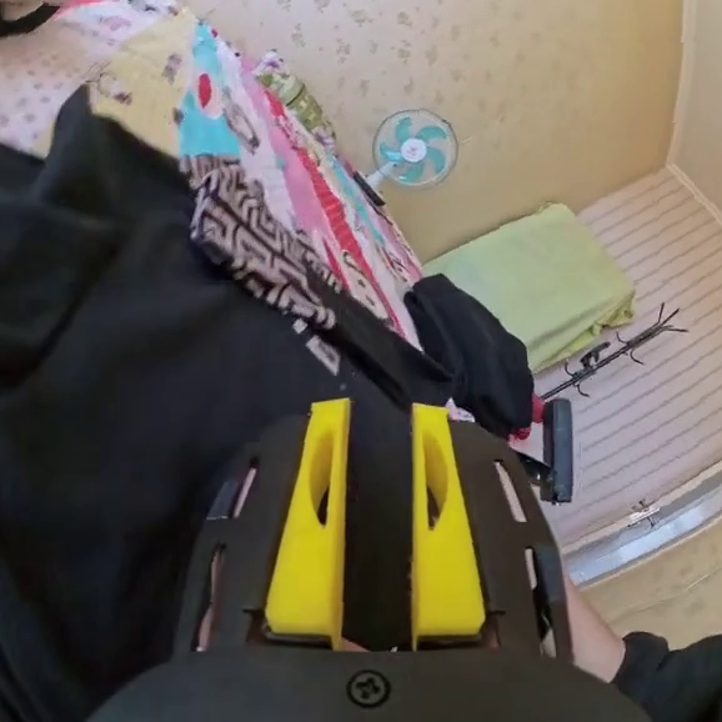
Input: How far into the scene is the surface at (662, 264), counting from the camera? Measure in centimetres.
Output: 217.3 centimetres
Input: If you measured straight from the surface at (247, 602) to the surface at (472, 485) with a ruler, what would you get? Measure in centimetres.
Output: 6.2 centimetres
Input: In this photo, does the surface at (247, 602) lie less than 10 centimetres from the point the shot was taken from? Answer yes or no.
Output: yes
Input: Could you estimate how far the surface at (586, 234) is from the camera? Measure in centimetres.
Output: 229.9 centimetres
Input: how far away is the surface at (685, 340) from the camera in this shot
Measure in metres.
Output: 1.954 metres
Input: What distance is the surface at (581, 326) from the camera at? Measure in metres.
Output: 2.224 metres
